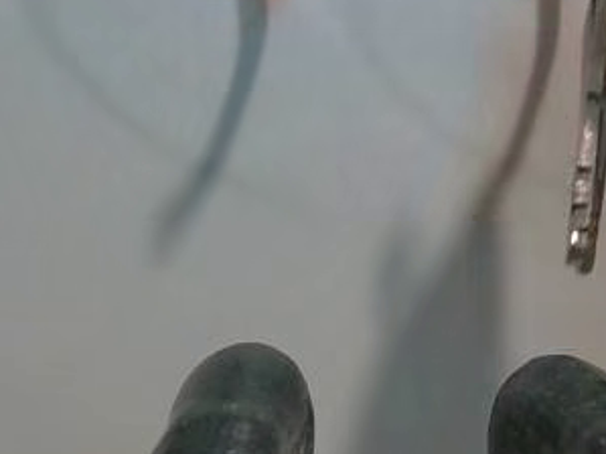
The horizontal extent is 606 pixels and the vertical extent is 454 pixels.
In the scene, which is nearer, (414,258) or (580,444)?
(580,444)

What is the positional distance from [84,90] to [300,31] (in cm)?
4.2

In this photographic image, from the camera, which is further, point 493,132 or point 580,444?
point 493,132

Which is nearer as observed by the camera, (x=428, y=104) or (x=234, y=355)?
(x=234, y=355)

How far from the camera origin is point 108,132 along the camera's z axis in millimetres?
153

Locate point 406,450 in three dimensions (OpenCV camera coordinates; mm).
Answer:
(21, 46, 164)

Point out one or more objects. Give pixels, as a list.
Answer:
- keys (594, 116)

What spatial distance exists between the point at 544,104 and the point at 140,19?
84 millimetres

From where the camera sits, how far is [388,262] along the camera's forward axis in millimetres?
166

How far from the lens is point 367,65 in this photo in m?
0.166

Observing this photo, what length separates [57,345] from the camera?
0.150 metres

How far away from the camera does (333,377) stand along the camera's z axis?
0.162 metres

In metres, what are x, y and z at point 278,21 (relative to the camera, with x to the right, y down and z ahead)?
(-0.004, -0.038, 0.161)

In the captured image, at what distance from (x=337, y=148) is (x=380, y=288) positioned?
0.029 meters

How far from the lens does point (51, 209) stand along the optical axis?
150mm

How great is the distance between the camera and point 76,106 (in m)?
0.151

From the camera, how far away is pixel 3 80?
14.8 centimetres
